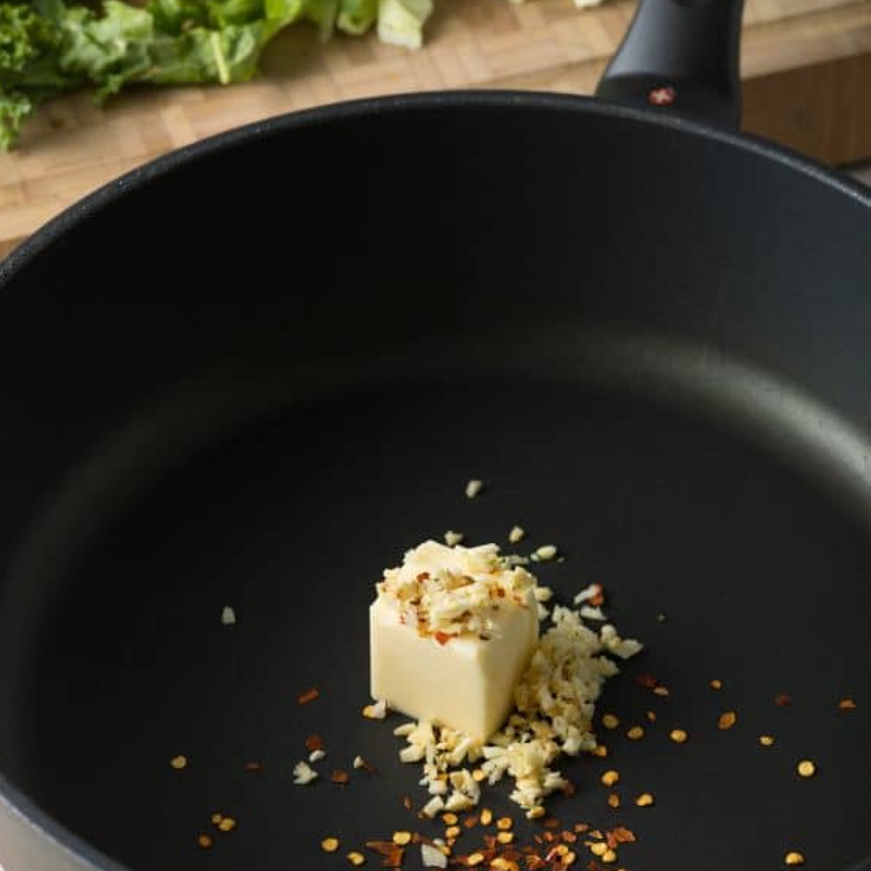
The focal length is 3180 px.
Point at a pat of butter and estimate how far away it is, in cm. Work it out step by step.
Pixel: (453, 636)
Edge pixels: (442, 725), (465, 547)
Apparent size = √((465 − 442)² + (725 − 547)²) = 179 px
Actual size ≈ 4.2 cm
Depth = focal length × actual size ÷ apparent size = 3180 × 4.2 ÷ 179 = 74.6 cm
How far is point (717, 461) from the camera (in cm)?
82.6
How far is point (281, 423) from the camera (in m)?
0.845
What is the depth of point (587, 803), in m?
0.738
